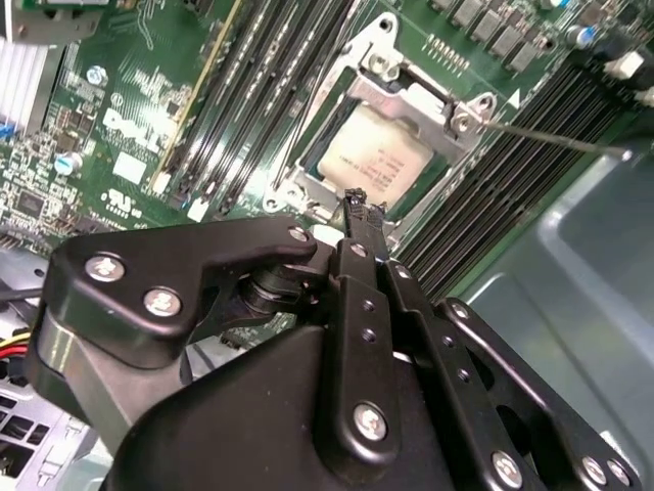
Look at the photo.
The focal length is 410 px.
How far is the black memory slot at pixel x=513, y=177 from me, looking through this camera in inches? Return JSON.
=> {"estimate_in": 7.7}
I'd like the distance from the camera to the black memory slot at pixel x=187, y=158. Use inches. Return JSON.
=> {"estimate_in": 7.3}
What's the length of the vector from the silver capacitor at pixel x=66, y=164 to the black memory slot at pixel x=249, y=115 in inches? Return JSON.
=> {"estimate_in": 3.4}
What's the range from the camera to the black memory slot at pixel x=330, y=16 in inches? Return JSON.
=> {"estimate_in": 6.3}
